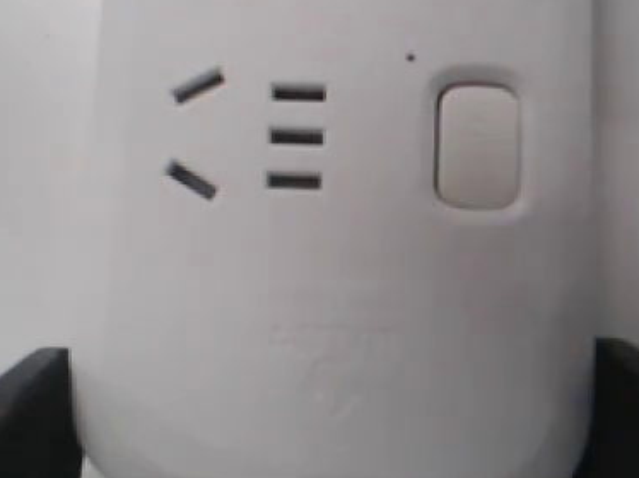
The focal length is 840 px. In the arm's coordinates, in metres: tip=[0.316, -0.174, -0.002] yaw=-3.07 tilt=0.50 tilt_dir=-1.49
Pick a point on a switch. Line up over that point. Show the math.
Switch: pixel (477, 115)
Where the gripper would land: (331, 438)
Error right in the picture: about 0.020 m
Error up in the picture: about 0.045 m
Picture right, in the arm's axes = (cos(yaw), sin(yaw)) = (cos(-3.07), sin(-3.07)) = (-0.997, -0.072)
Picture up, in the arm's axes = (-sin(yaw), cos(yaw)) = (0.072, -0.997)
Move = error right * picture right + error up * picture up = 0.020 * (-0.997, -0.072) + 0.045 * (0.072, -0.997) = (-0.017, -0.046) m
Goal = tip + move = (0.316, -0.174) + (-0.017, -0.046) = (0.299, -0.220) m
Length of the move = sqrt((-0.017)^2 + (-0.046)^2) = 0.049 m
Lined up to begin with (within 0.02 m)? 0.049 >= 0.02, so no
